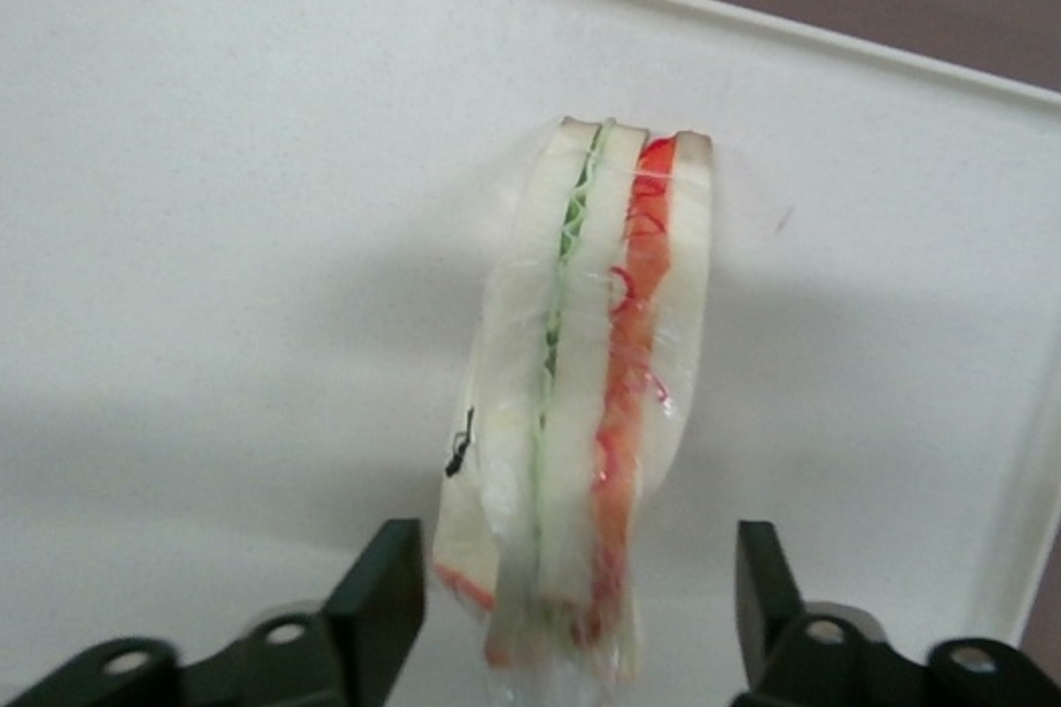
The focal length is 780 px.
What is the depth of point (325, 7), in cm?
21.4
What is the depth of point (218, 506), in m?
0.24
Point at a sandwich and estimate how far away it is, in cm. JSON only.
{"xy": [584, 391], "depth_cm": 18.0}
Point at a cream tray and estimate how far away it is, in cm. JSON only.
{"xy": [236, 208], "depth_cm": 22.1}
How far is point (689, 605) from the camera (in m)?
0.27
